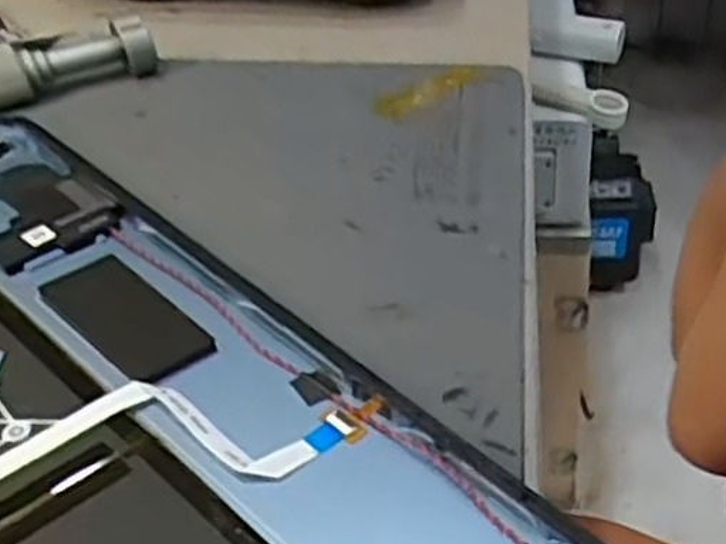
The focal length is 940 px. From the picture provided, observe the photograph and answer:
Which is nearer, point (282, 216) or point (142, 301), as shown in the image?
point (142, 301)

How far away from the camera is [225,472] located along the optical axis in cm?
19.5

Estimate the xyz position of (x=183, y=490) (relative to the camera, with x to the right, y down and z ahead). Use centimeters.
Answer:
(-3.5, 4.4, 19.1)

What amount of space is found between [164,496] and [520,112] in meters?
0.170

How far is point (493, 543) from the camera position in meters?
0.176

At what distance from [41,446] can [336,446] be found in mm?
59

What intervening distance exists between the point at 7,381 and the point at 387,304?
3.29 inches

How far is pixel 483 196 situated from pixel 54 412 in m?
0.121

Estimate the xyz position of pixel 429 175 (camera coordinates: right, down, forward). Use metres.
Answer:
(0.020, -0.026, 0.275)

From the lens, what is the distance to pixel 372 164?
0.281 metres

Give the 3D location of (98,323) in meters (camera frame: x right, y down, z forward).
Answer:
(-0.060, 0.013, 0.236)

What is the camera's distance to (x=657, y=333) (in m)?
1.497

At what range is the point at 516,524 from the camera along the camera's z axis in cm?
17.6

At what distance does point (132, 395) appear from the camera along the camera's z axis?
0.213 meters

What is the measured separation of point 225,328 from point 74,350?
0.033 m

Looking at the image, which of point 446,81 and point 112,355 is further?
point 446,81

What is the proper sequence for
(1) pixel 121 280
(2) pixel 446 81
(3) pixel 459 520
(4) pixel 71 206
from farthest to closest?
(2) pixel 446 81 > (4) pixel 71 206 > (1) pixel 121 280 > (3) pixel 459 520

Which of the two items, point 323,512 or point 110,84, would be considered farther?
point 110,84

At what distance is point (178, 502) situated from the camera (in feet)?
0.615

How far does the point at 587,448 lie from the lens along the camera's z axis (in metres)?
1.195

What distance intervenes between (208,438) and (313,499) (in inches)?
1.11

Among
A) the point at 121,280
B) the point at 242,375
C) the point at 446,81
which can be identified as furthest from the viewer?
the point at 446,81

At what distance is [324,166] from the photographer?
0.280m
